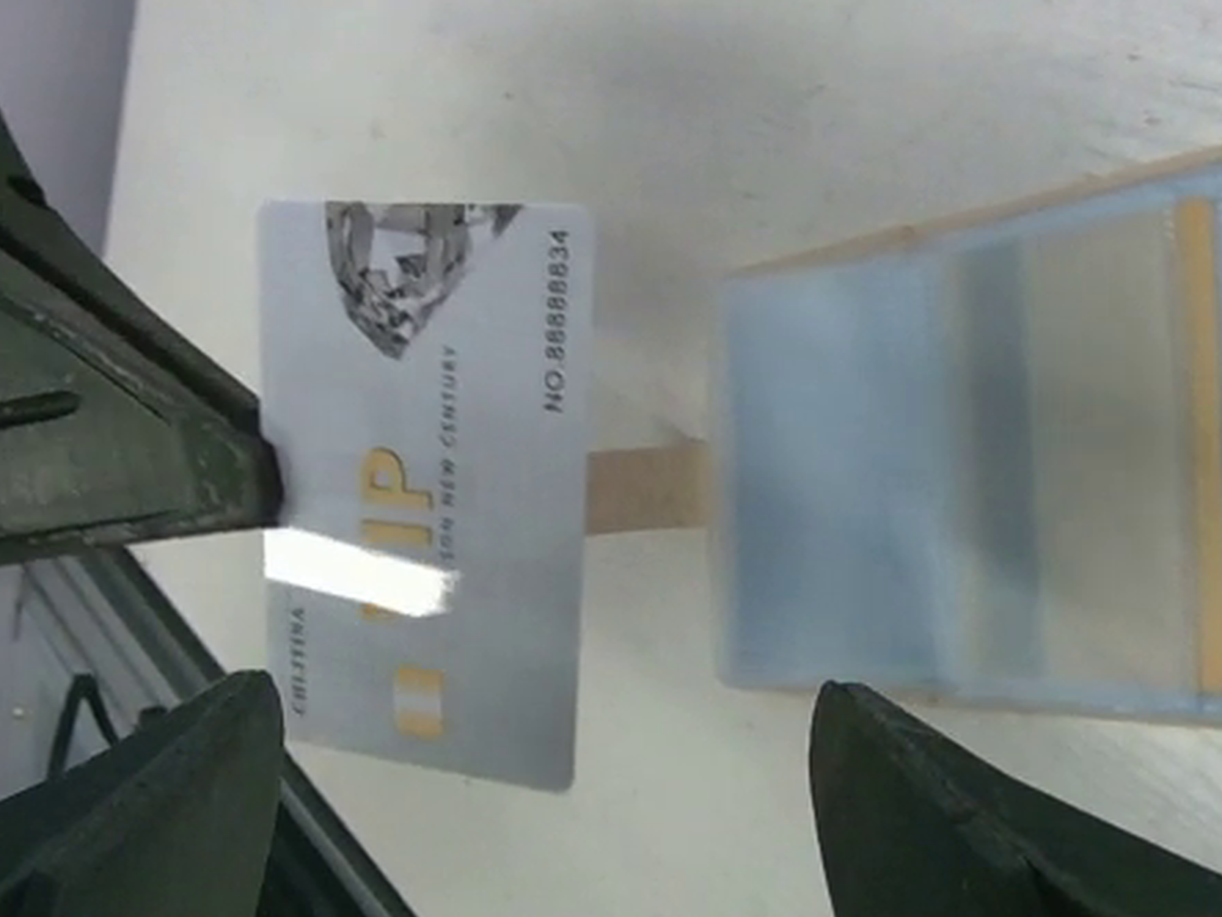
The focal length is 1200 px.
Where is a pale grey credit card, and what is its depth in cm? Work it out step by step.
Pixel: (425, 298)
Opposite edges: (420, 765), (428, 206)
Apparent size = sqrt((428 - 420)^2 + (765 - 206)^2) = 559 px
Actual size ≈ 8.4 cm
Distance from the camera = focal length * actual size / apparent size = 1200 * 8.4 / 559 = 18.0 cm
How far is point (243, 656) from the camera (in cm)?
51.1
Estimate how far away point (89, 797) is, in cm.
10.0
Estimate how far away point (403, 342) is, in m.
0.17
